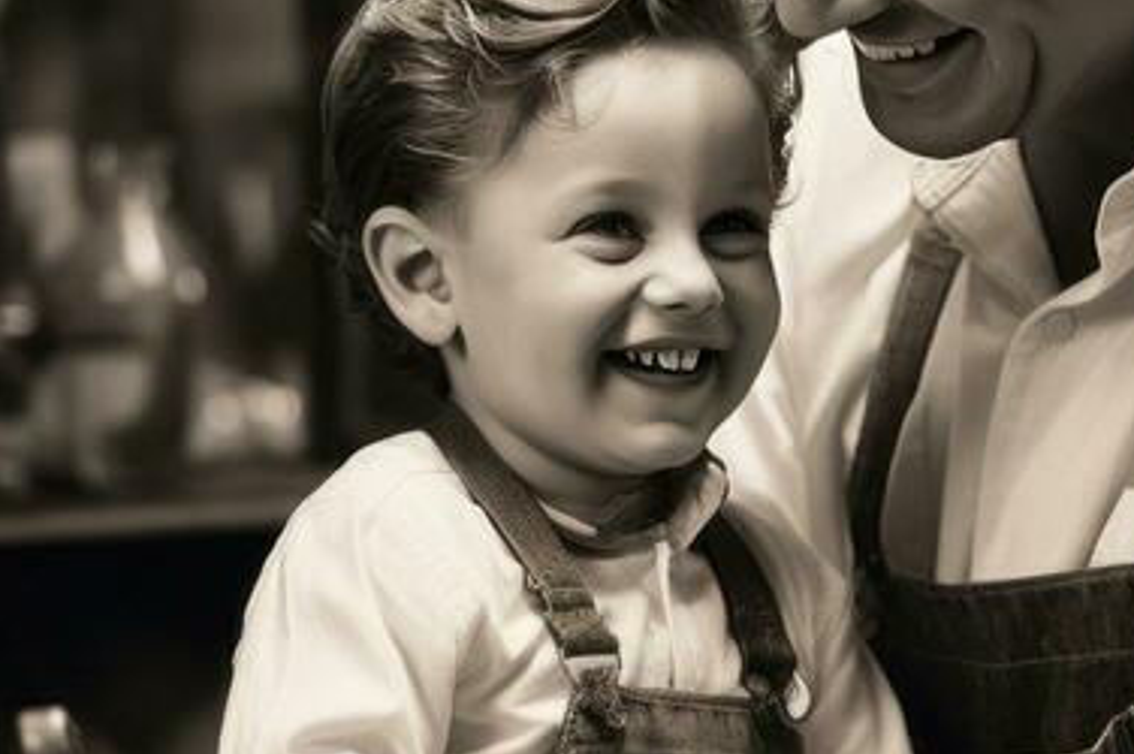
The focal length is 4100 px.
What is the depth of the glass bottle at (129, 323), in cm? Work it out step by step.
Edges: (138, 150), (106, 493)
Real size ≈ 25.3 cm
Apparent size = √((138 − 106)² + (493 − 150)²) = 344 px
Depth = focal length × real size / apparent size = 4100 × 25.3 / 344 = 301.5 cm
